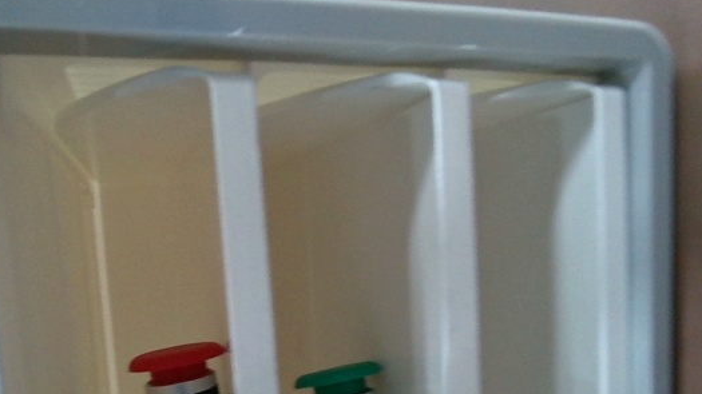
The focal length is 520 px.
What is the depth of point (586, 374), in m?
0.20
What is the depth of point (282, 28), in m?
0.13
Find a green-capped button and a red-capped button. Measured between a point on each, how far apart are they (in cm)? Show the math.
Green-capped button: at (336, 383), depth ≈ 22.1 cm
Red-capped button: at (181, 363), depth ≈ 20.4 cm
Gap across the image ≈ 6.3 cm
Depth gap = 22.1 - 20.4 = 1.7 cm
Straight-line distance = sqrt(gap across the image^2 + depth gap^2) = sqrt(6.3^2 + 1.7^2) = 6.5 cm
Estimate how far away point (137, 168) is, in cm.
29.9
